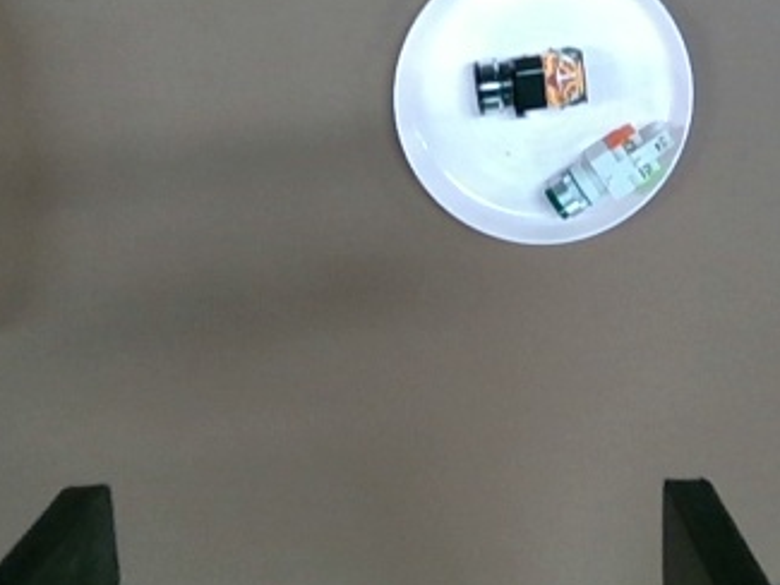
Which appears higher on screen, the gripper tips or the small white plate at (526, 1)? The small white plate at (526, 1).
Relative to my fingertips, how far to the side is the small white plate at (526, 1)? 0.063 m right.
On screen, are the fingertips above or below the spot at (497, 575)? Above.
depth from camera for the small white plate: 0.578 m.
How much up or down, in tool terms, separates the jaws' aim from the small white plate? 0.111 m up.
